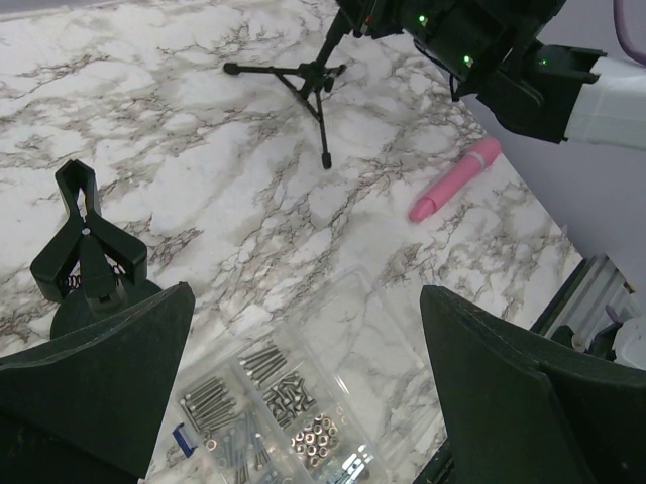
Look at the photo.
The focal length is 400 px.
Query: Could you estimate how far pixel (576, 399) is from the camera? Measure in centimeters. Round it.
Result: ~6 centimeters.
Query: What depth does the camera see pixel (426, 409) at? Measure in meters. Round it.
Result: ~0.49 meters.
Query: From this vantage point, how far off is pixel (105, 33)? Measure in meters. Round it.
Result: ~0.49 meters.
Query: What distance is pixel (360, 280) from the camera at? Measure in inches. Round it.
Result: ~20 inches.
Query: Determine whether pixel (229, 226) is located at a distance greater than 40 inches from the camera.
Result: No.
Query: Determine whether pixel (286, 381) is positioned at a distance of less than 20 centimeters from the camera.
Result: No.
